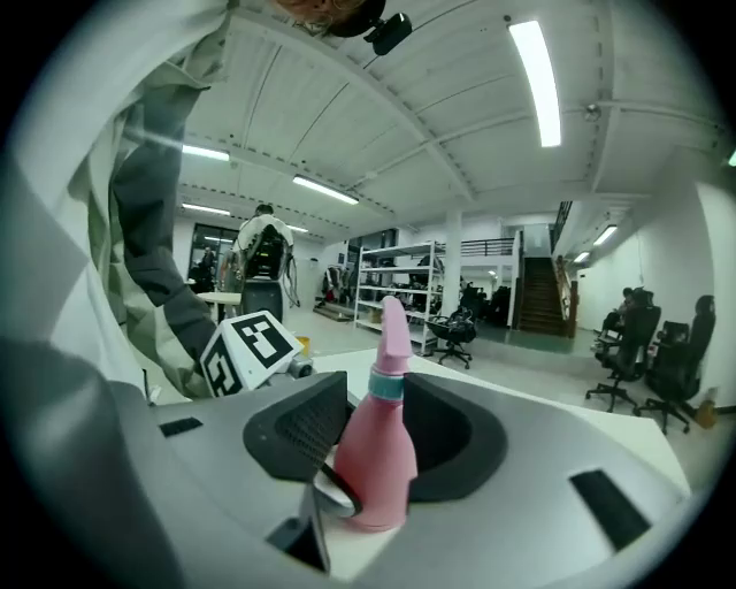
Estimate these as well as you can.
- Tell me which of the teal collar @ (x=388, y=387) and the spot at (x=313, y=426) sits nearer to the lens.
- The spot at (x=313, y=426)
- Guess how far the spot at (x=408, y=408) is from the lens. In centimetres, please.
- 9.5 cm
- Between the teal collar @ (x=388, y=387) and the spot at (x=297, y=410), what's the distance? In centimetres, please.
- 5.9 cm
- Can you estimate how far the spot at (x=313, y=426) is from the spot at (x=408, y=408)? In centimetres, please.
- 5.8 cm
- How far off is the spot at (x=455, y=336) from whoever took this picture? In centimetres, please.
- 226.9 cm
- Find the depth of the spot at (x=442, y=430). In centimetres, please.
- 6.5 cm
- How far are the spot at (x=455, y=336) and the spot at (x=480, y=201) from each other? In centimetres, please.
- 241.2 cm
